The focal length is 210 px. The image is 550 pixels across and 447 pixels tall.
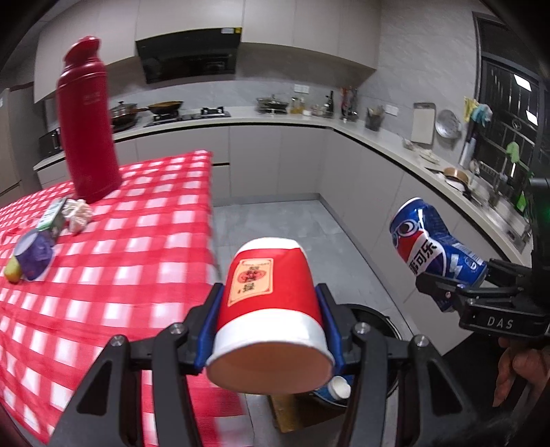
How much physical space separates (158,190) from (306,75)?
213.1cm

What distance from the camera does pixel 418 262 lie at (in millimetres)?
149

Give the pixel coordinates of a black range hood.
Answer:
(189, 55)

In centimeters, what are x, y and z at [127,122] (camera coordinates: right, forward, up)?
(-126.8, 138.5, 101.4)

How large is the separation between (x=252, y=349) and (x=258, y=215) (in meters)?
1.787

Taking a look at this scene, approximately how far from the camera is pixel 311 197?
2059 millimetres

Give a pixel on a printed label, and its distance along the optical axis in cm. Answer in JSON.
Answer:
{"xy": [252, 280], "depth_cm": 9.7}

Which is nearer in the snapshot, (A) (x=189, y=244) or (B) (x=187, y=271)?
(B) (x=187, y=271)

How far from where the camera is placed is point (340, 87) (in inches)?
71.33

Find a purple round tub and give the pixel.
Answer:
(34,254)

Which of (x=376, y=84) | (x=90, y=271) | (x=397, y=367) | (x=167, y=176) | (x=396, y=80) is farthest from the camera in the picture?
(x=376, y=84)

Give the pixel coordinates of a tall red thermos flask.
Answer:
[86, 124]

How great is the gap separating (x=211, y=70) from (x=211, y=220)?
1.945m

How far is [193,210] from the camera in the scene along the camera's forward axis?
32.2cm

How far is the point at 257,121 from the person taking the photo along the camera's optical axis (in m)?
1.479

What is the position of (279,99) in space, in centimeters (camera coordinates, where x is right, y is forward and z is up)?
(12.3, 183.8, 138.9)

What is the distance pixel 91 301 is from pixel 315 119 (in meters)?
1.949

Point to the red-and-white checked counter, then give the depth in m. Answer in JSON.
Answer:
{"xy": [144, 241], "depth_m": 0.259}

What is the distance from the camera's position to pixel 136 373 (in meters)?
0.060

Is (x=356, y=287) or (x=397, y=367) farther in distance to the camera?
(x=356, y=287)

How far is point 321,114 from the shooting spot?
1821mm

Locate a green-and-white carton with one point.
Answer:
[52,220]

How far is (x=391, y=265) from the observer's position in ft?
3.839
